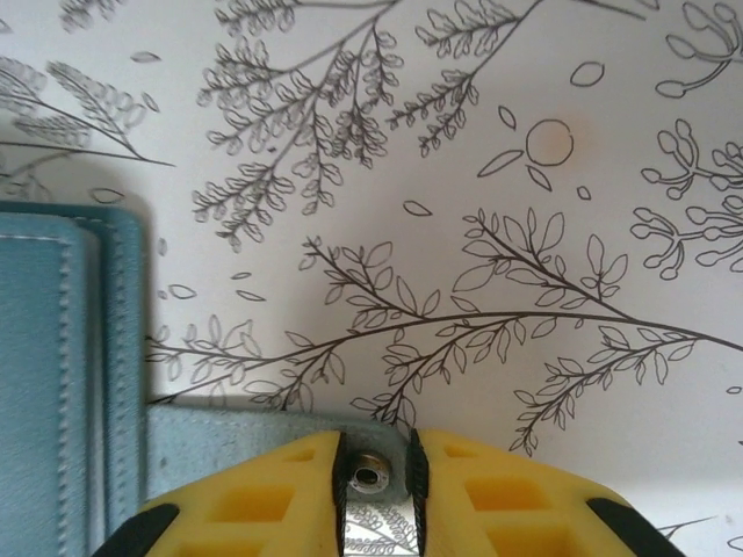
Determine the left-right offset of the small metal snap from the fingertips. [centimetres]
left by 0.3 centimeters
Determine the vertical component, in the gripper camera image, of the small metal snap's offset from the gripper's pointing line. [centimetres]
down by 0.5 centimeters
